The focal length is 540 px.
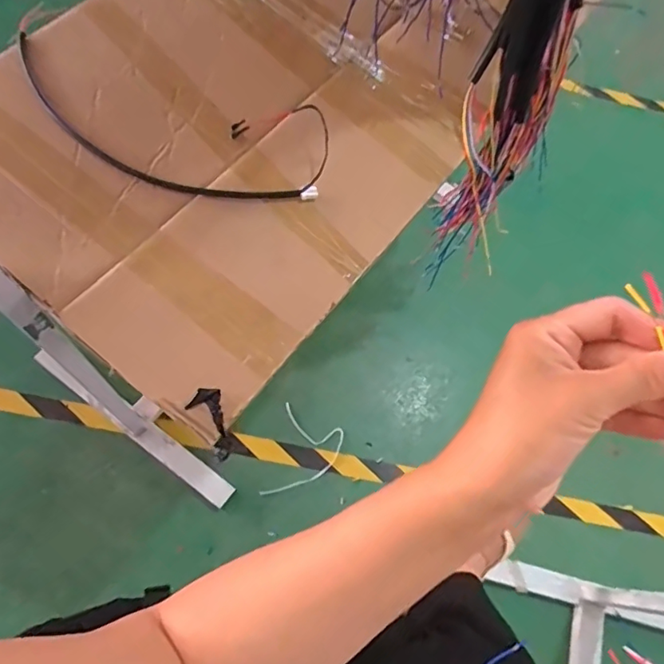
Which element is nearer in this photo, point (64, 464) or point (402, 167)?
point (402, 167)

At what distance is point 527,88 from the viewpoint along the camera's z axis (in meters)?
0.647

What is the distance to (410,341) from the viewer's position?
3.797 feet

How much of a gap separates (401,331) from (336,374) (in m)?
0.166

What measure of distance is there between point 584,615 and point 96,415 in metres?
0.993

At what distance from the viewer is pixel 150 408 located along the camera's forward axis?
3.472ft

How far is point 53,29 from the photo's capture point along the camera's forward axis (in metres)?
0.623

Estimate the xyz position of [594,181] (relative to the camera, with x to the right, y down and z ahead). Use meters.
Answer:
(0.601, -0.345, 1.230)

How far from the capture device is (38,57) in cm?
60.8

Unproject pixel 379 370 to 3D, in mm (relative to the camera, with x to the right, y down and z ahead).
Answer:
(102, 83, 1162)

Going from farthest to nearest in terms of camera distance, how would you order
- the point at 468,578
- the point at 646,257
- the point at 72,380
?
the point at 646,257
the point at 72,380
the point at 468,578

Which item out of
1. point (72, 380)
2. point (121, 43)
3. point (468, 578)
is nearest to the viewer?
point (121, 43)

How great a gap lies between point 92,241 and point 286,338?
0.224 meters

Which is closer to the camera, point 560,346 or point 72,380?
point 560,346

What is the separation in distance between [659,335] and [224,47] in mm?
609

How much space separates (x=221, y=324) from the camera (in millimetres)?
558

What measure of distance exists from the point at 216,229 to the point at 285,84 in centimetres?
22.1

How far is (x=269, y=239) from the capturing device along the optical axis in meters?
0.594

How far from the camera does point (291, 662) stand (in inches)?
11.87

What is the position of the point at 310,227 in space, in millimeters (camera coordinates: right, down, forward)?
(-24, -116, 601)

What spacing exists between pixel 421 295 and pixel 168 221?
2.199 ft

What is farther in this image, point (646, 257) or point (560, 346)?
point (646, 257)

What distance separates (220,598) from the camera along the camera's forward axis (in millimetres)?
317
